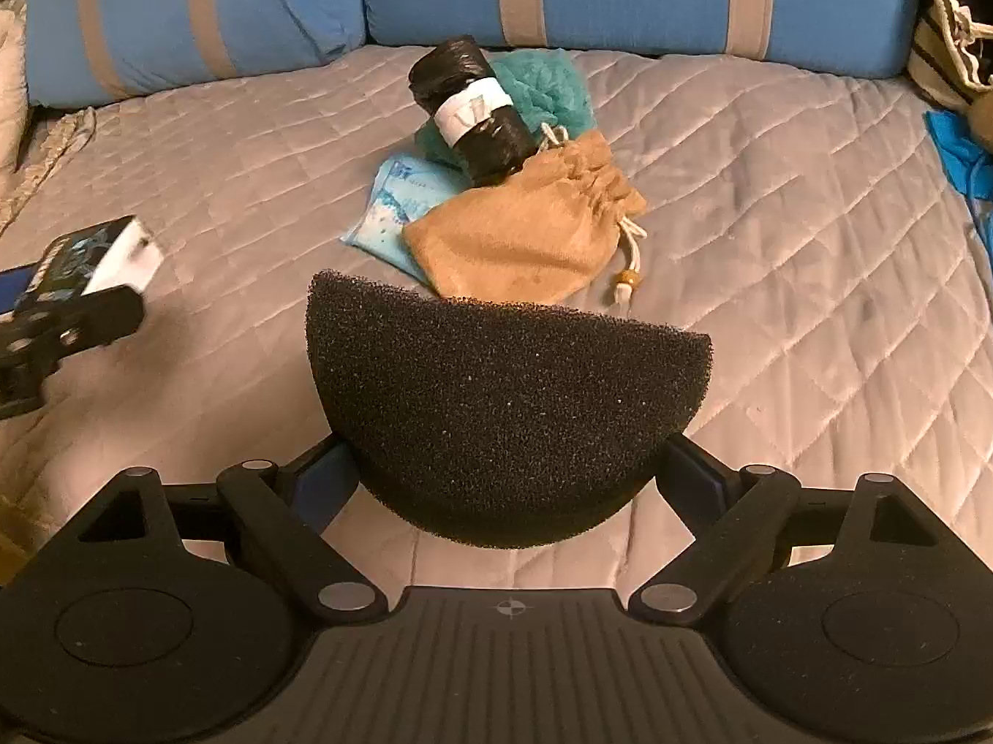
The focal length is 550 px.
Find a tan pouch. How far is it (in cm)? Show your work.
Location: (531, 238)
Endpoints: (435, 288), (629, 183)
Span in pixels = √((629 - 435)² + (288 - 183)²) = 221 px
Real span ≈ 12.5 cm
Depth = focal length × real span / span in pixels = 550 × 12.5 / 221 = 31.1 cm
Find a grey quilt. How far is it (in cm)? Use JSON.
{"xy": [807, 225], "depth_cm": 31.1}
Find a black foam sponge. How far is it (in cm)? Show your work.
Location: (499, 426)
Endpoints: (319, 395), (659, 448)
Span in pixels = √((659 - 319)² + (448 - 395)²) = 344 px
Real span ≈ 8.6 cm
Depth = focal length × real span / span in pixels = 550 × 8.6 / 344 = 13.8 cm
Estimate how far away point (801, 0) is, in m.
0.384
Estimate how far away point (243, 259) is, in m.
0.358
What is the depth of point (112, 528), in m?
0.072
